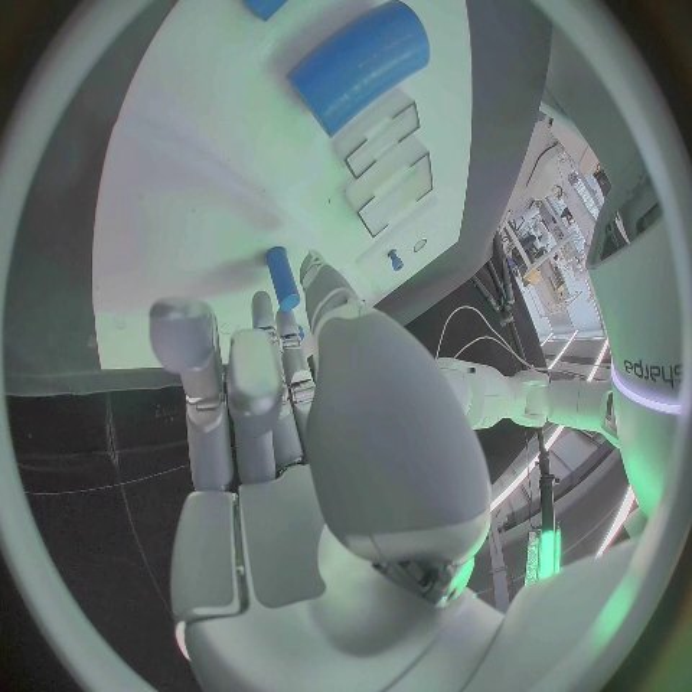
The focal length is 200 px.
Of point (300, 170) and point (312, 240), the one farther from the camera is point (312, 240).
The camera's distance to point (290, 232) comes out to 5.6 in.
The difference in camera distance, point (470, 387) minus point (191, 290), is 6.9 in.
Relative to the camera, point (260, 206) sits at a depth of 4.4 in.
Taking depth into account, point (191, 290) and point (470, 387) are 16.3 in apart.
The estimated depth of point (447, 265) from the camera is 15.2 in.
Straight-line distance, point (290, 232) to point (447, 265): 15.0 in.
